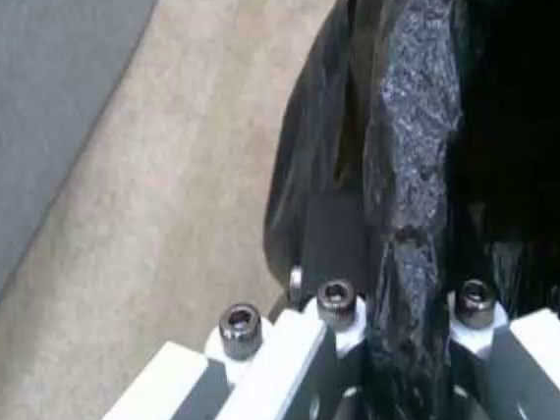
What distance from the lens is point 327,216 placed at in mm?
115

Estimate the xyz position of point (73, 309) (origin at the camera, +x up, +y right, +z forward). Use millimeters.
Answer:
(-73, -202, 507)

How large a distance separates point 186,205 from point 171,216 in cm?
1.7

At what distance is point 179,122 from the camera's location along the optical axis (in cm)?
58.3

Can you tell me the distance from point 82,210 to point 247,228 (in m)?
0.194

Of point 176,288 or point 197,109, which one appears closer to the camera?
point 176,288

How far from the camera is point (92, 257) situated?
0.528m

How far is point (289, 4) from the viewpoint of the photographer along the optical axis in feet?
2.064

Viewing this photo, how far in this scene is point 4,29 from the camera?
478 mm

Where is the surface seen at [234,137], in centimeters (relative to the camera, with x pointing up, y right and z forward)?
(6.2, -5.0, 55.3)

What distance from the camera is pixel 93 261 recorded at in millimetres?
525

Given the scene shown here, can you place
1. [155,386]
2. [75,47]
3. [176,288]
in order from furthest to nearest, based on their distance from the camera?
[75,47], [176,288], [155,386]

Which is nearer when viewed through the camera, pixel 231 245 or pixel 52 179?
pixel 231 245

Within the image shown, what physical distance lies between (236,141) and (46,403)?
26.2cm

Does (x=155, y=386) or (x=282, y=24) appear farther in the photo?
(x=282, y=24)

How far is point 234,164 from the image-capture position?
0.536m

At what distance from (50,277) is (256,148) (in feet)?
0.768

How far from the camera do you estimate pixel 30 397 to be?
0.479 meters

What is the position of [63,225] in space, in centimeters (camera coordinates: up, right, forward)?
(-1.1, -23.3, 55.5)

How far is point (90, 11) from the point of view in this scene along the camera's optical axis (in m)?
0.573

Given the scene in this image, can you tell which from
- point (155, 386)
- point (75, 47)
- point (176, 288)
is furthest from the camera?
point (75, 47)

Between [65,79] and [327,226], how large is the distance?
51.5cm

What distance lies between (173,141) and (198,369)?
0.502 meters
